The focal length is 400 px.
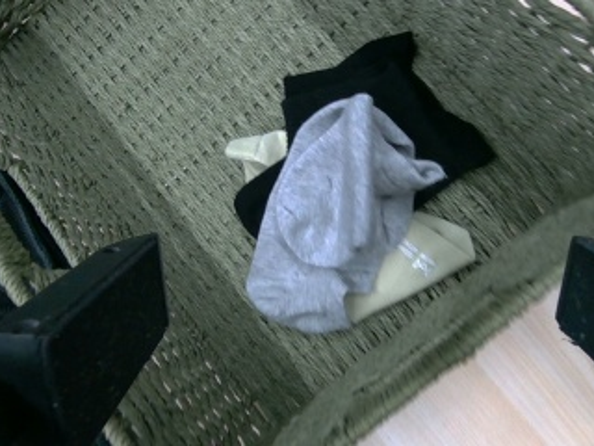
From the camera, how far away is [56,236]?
0.805ft

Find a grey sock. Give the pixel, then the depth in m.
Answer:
(333,209), 0.231 m

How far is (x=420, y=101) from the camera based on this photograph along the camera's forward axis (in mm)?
244

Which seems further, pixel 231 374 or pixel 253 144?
pixel 231 374

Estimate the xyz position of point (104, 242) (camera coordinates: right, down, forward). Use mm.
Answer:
(-127, 13, 277)

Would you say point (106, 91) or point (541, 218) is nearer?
point (541, 218)

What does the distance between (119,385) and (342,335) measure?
0.674ft

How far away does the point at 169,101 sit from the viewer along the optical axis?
311 mm

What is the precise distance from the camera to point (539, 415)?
240 millimetres

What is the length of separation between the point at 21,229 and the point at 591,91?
1.319 feet

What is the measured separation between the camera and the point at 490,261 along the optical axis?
23.1 centimetres

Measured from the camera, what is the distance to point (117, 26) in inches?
12.85

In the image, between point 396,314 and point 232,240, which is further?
point 232,240

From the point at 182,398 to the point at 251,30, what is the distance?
0.251 meters

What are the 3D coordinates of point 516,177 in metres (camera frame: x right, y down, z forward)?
(0.139, -0.029, 0.245)

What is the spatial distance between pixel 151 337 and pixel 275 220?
0.156 m

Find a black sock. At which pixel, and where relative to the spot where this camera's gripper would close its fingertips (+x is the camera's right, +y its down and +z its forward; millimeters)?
[398, 88], offset (43, -87, 125)

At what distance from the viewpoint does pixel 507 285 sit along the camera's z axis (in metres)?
0.159

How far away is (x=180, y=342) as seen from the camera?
26.8 centimetres
